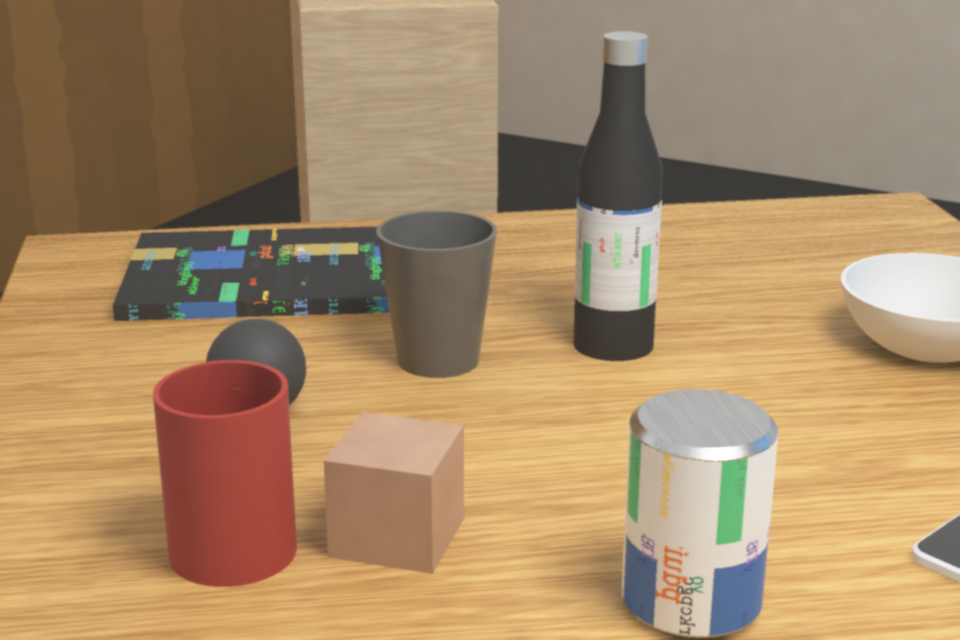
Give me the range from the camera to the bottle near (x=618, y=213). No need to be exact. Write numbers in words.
One thousand thirteen millimetres
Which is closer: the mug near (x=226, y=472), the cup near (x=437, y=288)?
The mug
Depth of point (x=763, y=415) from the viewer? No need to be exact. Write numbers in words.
Seven hundred thirty-three millimetres
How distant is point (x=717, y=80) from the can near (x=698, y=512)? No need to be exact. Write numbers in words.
Three thousand nine hundred eighty-three millimetres
